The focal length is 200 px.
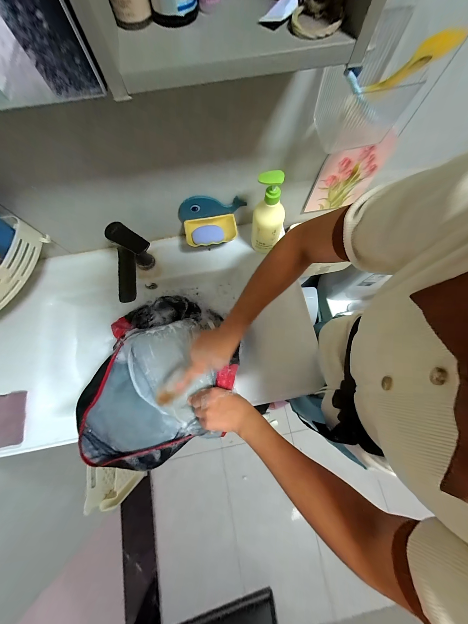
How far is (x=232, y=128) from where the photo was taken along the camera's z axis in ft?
1.072

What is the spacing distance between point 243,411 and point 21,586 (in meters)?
1.164

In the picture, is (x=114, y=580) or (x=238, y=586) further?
(x=114, y=580)

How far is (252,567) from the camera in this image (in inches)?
40.08

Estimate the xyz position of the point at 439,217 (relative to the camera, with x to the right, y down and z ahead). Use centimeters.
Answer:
(17.5, -8.0, 17.2)

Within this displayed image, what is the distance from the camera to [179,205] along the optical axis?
0.482m

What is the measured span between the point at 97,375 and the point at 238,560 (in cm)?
127.8

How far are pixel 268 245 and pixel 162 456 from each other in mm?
530

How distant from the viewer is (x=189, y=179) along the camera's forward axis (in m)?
0.424

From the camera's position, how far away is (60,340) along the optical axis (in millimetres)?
545

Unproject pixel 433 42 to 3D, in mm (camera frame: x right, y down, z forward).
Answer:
(177, -240, 180)

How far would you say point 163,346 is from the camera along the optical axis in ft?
1.638

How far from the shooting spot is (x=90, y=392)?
0.464 metres

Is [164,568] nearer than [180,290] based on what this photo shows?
No

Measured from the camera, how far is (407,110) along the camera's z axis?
368mm

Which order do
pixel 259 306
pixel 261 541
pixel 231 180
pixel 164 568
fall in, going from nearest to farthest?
1. pixel 259 306
2. pixel 231 180
3. pixel 164 568
4. pixel 261 541

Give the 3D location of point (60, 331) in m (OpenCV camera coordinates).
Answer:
(-0.470, 0.053, 0.550)

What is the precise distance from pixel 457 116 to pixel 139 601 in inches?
83.69

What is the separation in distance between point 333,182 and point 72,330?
77.8cm

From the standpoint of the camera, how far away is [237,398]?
0.390 metres

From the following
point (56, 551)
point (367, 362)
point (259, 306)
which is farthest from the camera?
point (56, 551)

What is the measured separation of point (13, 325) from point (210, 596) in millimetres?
1458

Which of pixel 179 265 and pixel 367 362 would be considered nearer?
pixel 367 362
